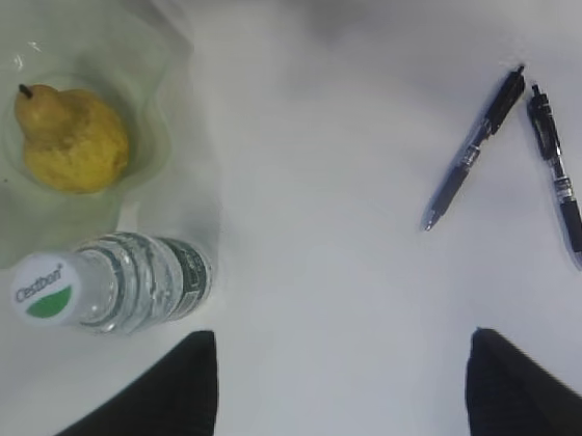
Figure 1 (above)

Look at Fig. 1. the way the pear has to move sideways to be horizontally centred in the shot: right.
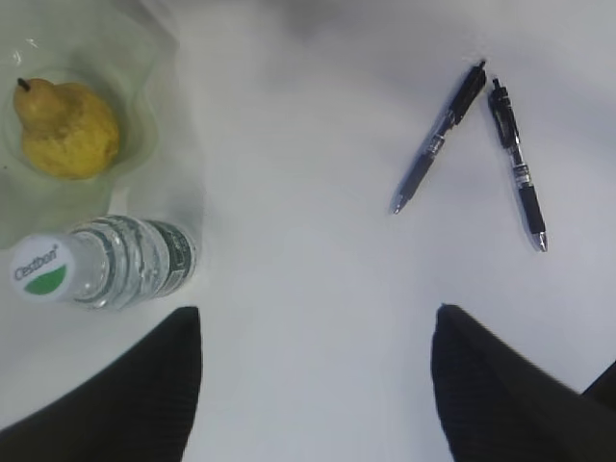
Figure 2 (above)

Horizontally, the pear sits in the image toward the left.
